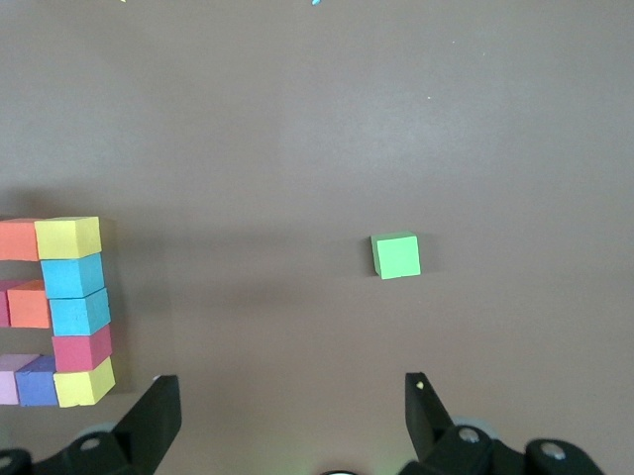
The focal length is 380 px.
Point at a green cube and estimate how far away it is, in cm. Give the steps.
Location: (394, 249)
Edge pixels: (393, 232), (399, 276)
Apparent span = √((399 - 393)² + (276 - 232)²) = 44 px
Real span ≈ 6.6 cm
Distance = focal length · real span / apparent span = 380 · 6.6 / 44 = 57.0 cm
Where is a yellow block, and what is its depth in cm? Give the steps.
Location: (64, 237)
Edge pixels: (67, 217), (69, 258)
Apparent span = √((69 - 67)² + (258 - 217)²) = 41 px
Real span ≈ 6.1 cm
Distance = focal length · real span / apparent span = 380 · 6.1 / 41 = 56.5 cm
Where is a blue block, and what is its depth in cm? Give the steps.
Location: (69, 277)
Edge pixels: (71, 260), (75, 297)
Apparent span = √((75 - 71)² + (297 - 260)²) = 37 px
Real span ≈ 5.9 cm
Distance = focal length · real span / apparent span = 380 · 5.9 / 37 = 60.6 cm
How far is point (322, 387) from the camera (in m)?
0.668
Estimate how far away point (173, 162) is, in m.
0.608
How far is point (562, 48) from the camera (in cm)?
56.6
